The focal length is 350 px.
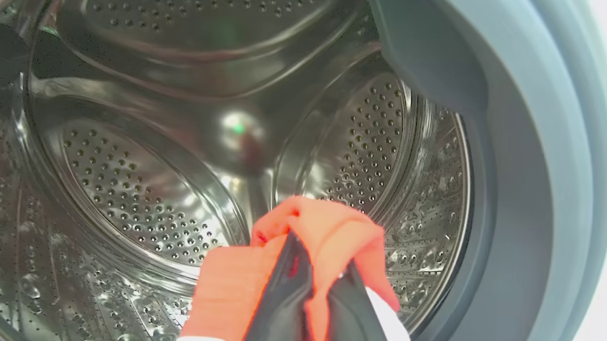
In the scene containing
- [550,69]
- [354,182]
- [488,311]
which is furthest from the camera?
[354,182]

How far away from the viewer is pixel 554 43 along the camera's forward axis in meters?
0.09

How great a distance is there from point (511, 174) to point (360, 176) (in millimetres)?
293

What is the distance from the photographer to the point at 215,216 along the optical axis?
45.5cm

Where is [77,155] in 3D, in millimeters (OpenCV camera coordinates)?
(-238, -16, 372)

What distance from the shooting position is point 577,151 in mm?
102

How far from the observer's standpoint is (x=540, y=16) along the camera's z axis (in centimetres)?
8.6

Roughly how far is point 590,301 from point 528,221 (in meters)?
0.05

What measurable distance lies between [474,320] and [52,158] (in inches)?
15.51

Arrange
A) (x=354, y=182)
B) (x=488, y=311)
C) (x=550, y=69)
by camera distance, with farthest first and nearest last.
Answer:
(x=354, y=182)
(x=488, y=311)
(x=550, y=69)

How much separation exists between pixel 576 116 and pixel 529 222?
0.127ft

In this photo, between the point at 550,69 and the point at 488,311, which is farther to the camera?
the point at 488,311

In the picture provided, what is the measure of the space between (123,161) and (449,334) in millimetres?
372

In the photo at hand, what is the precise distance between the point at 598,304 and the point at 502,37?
0.403 feet

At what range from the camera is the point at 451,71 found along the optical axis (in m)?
0.10

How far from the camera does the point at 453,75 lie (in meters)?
0.10

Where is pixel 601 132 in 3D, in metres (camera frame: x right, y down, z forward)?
(0.092, -0.012, 0.103)

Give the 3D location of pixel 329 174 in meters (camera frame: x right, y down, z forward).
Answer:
(0.032, 0.005, 0.418)

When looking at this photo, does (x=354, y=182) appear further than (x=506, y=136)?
Yes

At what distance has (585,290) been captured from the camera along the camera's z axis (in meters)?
0.13

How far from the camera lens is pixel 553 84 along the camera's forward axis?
92mm

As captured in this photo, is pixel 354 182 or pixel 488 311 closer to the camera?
pixel 488 311

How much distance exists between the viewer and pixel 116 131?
0.39m
